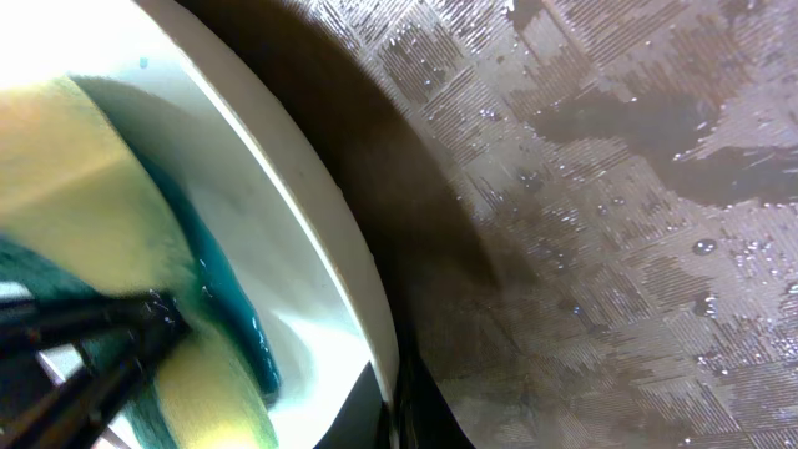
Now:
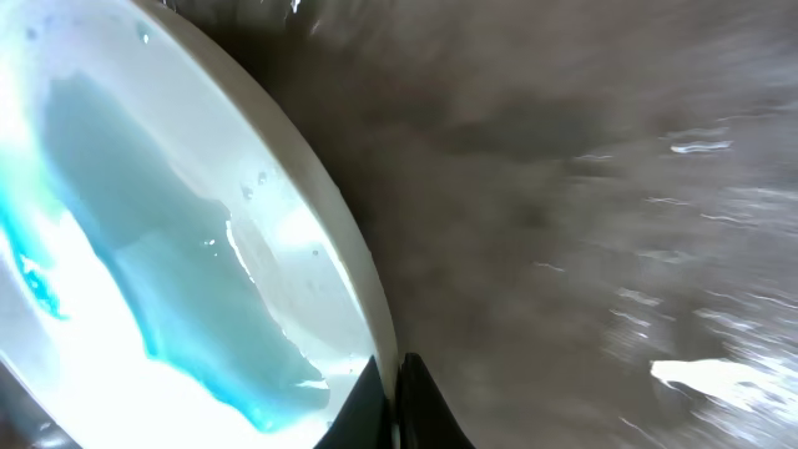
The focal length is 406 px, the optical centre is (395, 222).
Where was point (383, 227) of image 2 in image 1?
[548, 296]
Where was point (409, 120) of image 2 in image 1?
[635, 132]
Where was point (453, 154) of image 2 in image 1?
[717, 199]
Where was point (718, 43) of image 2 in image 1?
out of view
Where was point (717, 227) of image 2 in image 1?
out of view
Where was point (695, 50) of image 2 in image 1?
out of view
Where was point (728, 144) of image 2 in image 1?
out of view
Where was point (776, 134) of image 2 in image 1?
out of view
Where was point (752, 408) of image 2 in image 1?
out of view
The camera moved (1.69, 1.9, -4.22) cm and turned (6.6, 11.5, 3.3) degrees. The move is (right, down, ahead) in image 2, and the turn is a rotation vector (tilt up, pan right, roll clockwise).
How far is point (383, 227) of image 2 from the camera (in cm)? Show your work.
In image 1: (548, 296)
Lens distortion: small
Without the rotation = (548, 296) rotated by (-6.6, -11.5, -3.3) degrees = (468, 334)
Disparity in y = 334 - 227 = 107 px
Pixels from centre = 334 - 222 = 112 px
Depth = (focal length * move down - pixels from centre * move ahead) / disparity = (406 * 1.9 - 112 * (-4.22)) / 107 = (771.4 - (-472.64)) / 107 = 1244.04 / 107 = 11.6 cm
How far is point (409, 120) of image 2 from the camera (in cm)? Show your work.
In image 1: (635, 132)
Lens distortion: small
Without the rotation = (635, 132) rotated by (-6.6, -11.5, -3.3) degrees = (529, 176)
Disparity in x = 529 - 409 = 120 px
Pixels from centre = 529 - 395 = 134 px
Depth = (focal length * move right - pixels from centre * move ahead) / disparity = (406 * 1.69 - 134 * (-4.22)) / 120 = (686.14 - (-565.48)) / 120 = 1251.62 / 120 = 10.4 cm
